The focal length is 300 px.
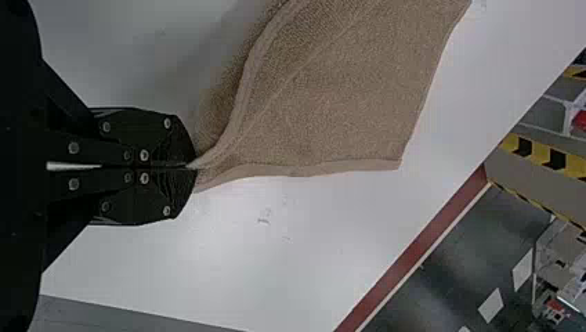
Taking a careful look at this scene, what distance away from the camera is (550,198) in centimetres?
219.7

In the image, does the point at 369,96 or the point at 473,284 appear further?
the point at 473,284

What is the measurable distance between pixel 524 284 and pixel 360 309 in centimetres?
647.7

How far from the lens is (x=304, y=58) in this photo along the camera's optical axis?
241mm

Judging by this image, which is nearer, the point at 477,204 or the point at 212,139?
the point at 212,139

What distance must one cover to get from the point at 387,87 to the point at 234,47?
0.167 metres

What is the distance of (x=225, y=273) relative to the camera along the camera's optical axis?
32.1 centimetres

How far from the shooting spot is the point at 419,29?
0.975 ft

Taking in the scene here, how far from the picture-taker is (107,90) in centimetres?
19.1

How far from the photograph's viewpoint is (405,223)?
0.488 metres

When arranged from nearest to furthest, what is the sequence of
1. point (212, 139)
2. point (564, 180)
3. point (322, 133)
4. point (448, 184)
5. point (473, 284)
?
point (212, 139)
point (322, 133)
point (448, 184)
point (564, 180)
point (473, 284)

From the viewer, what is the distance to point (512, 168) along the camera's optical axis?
7.442 ft

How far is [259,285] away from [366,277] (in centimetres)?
22.1

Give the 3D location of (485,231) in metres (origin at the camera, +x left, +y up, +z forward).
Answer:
(-2.238, -0.796, 3.540)

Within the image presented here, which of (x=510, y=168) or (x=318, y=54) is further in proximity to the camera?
(x=510, y=168)

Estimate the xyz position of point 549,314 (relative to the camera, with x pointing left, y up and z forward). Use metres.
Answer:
(-8.757, -5.215, 10.371)

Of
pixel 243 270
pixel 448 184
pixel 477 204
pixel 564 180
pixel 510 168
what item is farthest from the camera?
pixel 477 204

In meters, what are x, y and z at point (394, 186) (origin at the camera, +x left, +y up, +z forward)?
(-0.136, -0.030, 0.420)

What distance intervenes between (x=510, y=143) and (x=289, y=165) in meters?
2.318

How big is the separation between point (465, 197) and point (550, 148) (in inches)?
35.42

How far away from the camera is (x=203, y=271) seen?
11.96 inches

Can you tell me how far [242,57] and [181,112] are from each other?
0.061 meters

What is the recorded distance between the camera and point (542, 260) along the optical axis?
6.212 m
